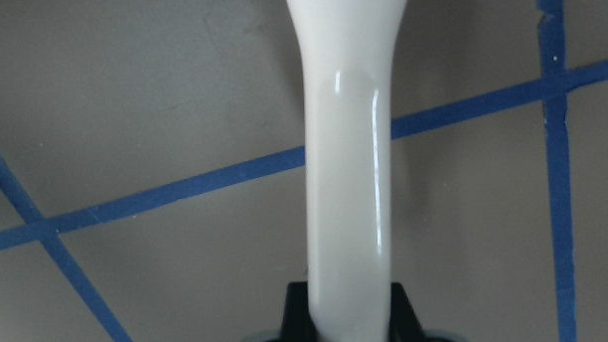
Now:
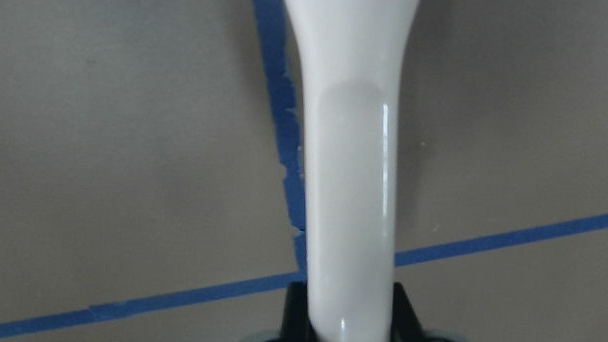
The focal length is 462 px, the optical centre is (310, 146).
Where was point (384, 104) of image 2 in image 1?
moved
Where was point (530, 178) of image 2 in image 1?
out of view
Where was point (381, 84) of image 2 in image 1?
moved
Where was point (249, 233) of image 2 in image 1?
[489, 25]
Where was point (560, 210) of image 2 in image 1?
out of view
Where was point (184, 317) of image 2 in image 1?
[410, 154]
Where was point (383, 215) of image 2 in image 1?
moved
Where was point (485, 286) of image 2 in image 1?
out of view
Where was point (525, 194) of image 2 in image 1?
out of view
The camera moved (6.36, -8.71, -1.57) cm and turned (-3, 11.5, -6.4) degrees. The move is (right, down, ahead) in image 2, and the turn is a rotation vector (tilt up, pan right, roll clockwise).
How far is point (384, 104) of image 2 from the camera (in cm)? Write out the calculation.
Same point in image 1: it moved, so can't triangulate
Depth ≈ 11.4 cm
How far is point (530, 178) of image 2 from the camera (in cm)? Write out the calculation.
Same point in image 1: out of view, so can't triangulate
Depth ≈ 20.6 cm
